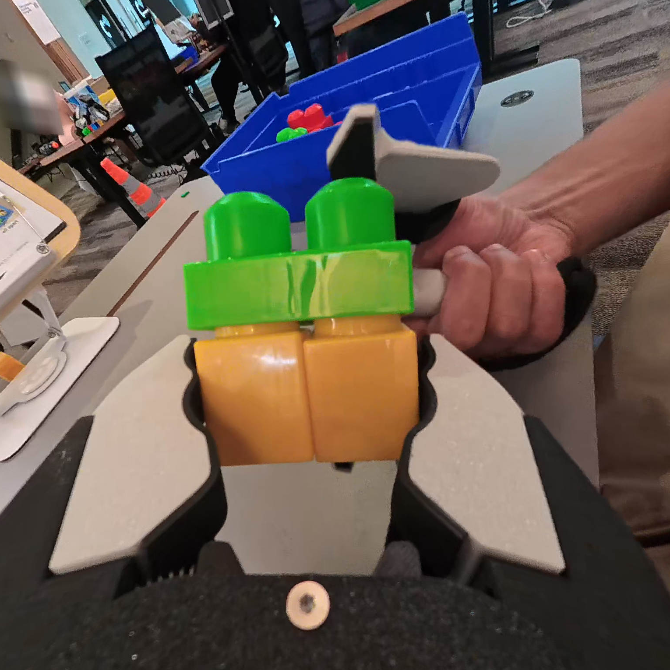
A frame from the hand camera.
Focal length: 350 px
Is the separation between the grey table at [530, 121] and the camera under 260 mm?
(A) No
(B) Yes
Answer: (A) No
Depth estimate for the spot at pixel [299, 162], please.
(A) 656 mm
(B) 402 mm
Answer: (B) 402 mm
Please determine whether the spot at pixel [61, 477] is closer to the camera than the spot at pixel [606, 73].
(A) Yes
(B) No
Answer: (A) Yes
Estimate depth: the spot at pixel [575, 224].
(A) 229 mm
(B) 107 mm
Answer: (A) 229 mm
The spot at pixel [344, 563] to the grey table at [530, 121], how far?
(A) 2854 mm
(B) 870 mm
(C) 1576 mm
(D) 480 mm
Answer: (D) 480 mm
Camera distance of the spot at pixel [371, 84]?
(A) 505 mm
(B) 150 mm
(C) 275 mm
Answer: (A) 505 mm
